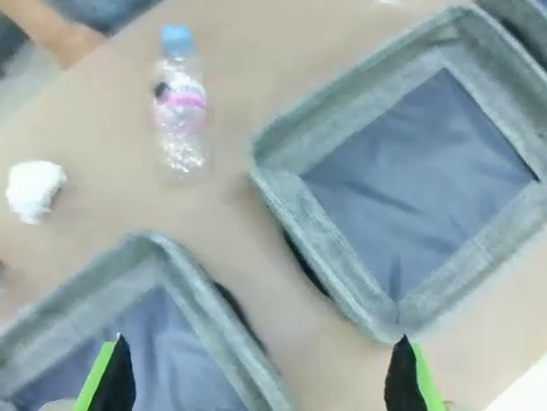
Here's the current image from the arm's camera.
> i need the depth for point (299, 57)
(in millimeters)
Close to 485mm.
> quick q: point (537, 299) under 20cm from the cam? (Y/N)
N
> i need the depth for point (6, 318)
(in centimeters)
Depth: 42.8cm.
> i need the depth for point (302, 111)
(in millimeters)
It's 400mm away.
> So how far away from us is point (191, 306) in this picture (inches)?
16.3in or so.
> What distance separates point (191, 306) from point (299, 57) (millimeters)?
Straight line: 286mm.
